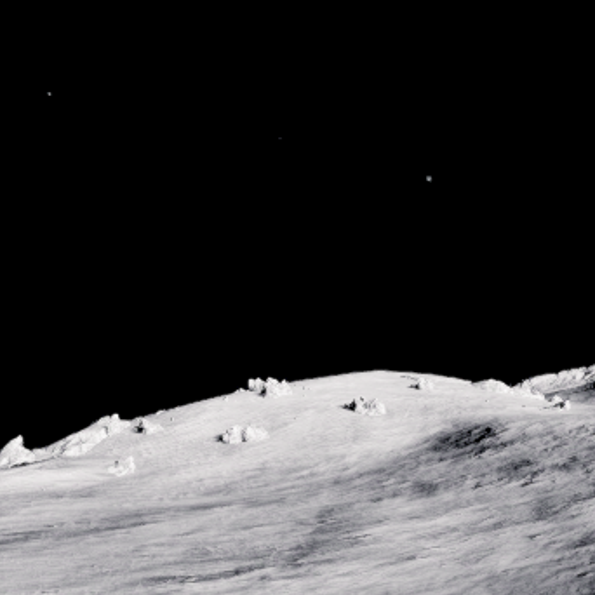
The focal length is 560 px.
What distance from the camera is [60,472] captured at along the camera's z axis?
216 ft

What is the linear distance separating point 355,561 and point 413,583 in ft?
12.4

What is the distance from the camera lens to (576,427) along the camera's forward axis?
53680mm

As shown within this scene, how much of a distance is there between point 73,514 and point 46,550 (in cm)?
1819

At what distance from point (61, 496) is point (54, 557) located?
3617 cm

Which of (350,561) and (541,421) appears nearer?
(350,561)

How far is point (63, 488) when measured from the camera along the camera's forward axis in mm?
59344

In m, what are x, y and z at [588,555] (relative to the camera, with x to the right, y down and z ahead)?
(8.57, 7.77, 15.89)

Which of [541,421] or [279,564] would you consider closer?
[279,564]

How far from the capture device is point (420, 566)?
1720 cm

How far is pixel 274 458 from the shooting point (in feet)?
238

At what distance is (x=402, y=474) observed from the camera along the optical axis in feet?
154

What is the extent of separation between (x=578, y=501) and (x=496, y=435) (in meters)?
38.7

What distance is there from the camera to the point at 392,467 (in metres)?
55.0

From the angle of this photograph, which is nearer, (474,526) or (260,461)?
(474,526)

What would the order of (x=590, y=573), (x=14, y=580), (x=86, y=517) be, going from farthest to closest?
(x=86, y=517)
(x=14, y=580)
(x=590, y=573)

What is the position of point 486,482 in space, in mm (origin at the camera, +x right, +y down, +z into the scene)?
(11801, 11998, 34288)

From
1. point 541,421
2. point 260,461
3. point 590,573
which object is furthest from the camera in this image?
point 260,461

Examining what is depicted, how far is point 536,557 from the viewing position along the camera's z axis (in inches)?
651

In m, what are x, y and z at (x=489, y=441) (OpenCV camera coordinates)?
(20.14, 15.82, 58.44)

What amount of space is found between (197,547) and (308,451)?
53.5 metres

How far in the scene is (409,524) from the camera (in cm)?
2446

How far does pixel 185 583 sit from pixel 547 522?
46.1ft
